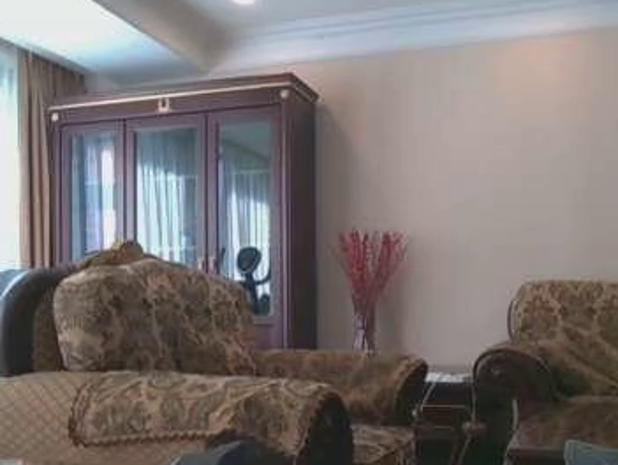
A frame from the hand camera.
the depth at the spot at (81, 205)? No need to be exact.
416 centimeters
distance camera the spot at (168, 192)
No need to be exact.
397 centimeters
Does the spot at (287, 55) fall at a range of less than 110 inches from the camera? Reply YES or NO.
NO
